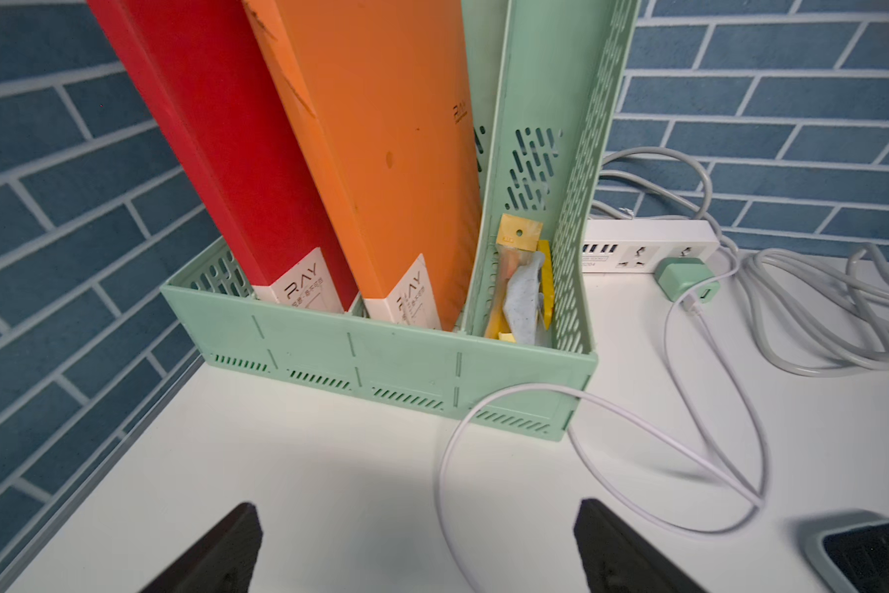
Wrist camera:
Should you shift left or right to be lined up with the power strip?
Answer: Right.
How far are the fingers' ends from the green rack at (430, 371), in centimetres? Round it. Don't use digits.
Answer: Fifteen centimetres.
